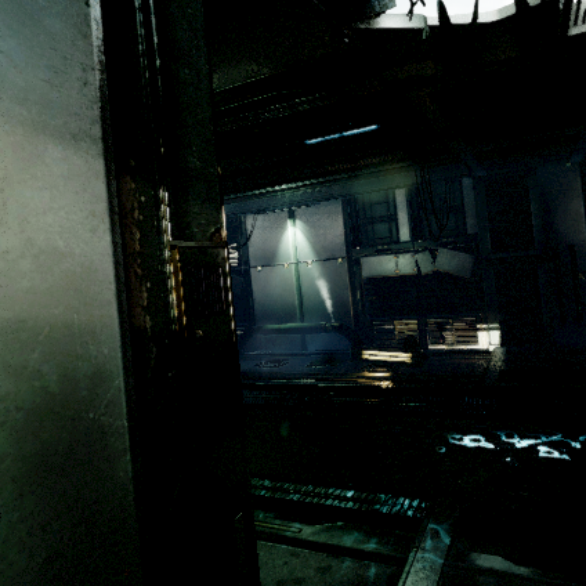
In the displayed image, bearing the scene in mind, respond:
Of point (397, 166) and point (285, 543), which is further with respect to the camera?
point (397, 166)

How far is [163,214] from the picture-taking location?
147 centimetres

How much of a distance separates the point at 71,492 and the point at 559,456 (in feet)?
22.9

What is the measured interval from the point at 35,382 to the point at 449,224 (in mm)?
11153

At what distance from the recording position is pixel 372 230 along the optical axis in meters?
12.1

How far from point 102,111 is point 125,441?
931mm

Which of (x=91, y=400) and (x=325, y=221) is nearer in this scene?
(x=91, y=400)

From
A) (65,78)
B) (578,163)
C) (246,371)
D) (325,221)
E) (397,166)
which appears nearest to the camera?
(65,78)

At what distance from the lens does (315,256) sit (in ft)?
42.9

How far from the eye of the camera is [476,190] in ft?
34.0

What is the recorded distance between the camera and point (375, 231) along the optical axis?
12.1 m

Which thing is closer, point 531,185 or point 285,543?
point 285,543

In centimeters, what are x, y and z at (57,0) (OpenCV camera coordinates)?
(-62, -78, 118)

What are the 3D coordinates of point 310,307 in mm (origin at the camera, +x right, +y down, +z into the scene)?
(588, 369, 13357)

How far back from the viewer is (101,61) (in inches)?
50.8

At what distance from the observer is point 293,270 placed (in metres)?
13.5

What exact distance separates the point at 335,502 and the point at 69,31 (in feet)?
16.0

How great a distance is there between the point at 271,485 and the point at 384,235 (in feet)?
26.2

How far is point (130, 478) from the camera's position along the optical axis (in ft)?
4.40

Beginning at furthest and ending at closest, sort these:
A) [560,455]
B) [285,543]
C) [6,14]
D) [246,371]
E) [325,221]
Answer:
[325,221]
[246,371]
[560,455]
[285,543]
[6,14]

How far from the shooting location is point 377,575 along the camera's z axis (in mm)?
3796

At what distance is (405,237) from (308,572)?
9.07 m

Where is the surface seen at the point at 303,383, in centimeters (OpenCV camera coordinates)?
(29, 192, 993)
